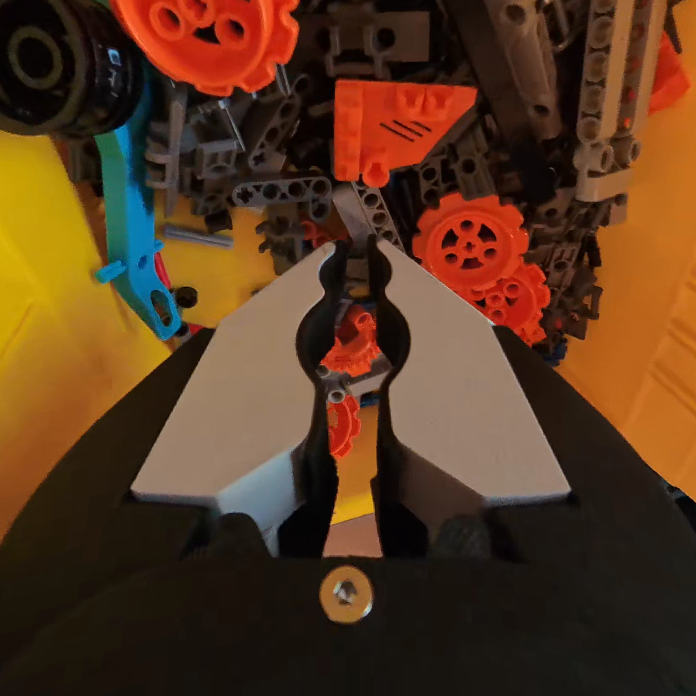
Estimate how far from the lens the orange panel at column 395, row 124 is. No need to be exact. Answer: Estimated at 12 centimeters.
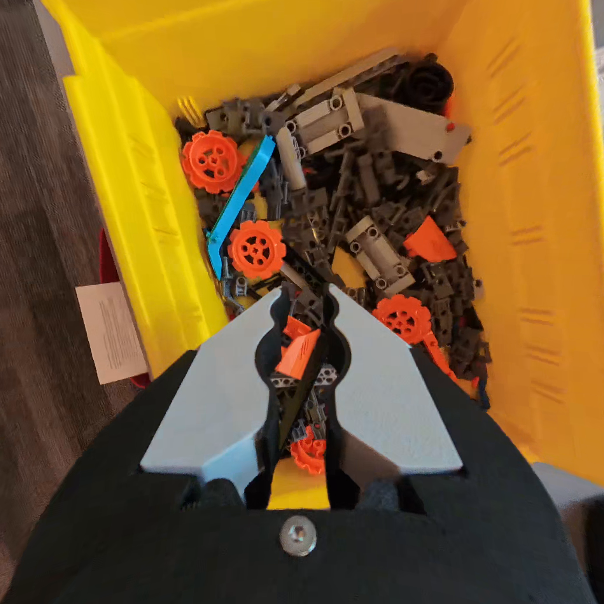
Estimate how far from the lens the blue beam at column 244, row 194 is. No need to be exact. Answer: Estimated at 21 centimeters.
